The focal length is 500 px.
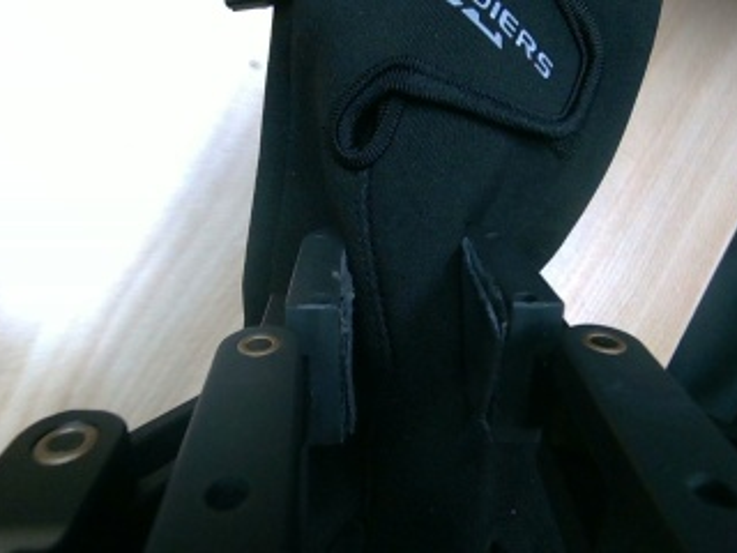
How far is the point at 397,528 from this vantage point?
0.321 ft

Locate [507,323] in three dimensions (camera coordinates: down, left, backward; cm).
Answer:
(0.7, -2.2, -7.8)

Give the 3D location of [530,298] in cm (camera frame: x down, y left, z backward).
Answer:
(0.3, -2.5, -7.8)

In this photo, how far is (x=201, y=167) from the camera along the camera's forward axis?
206 mm

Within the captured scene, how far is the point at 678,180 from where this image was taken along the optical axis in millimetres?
250

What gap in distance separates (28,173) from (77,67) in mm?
48

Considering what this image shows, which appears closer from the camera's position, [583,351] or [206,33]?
[583,351]

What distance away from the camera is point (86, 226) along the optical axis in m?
0.194

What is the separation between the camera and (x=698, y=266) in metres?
0.246

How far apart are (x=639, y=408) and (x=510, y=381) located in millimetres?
23

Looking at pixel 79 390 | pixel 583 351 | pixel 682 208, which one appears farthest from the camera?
pixel 682 208

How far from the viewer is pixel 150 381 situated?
0.192m

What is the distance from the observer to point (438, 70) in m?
0.089

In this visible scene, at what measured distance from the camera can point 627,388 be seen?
0.065 meters

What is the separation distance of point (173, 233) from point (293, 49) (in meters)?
0.127

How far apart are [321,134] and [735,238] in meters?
0.302

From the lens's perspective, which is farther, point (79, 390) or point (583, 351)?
point (79, 390)

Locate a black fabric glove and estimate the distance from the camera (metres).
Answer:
[431,137], 0.091 metres
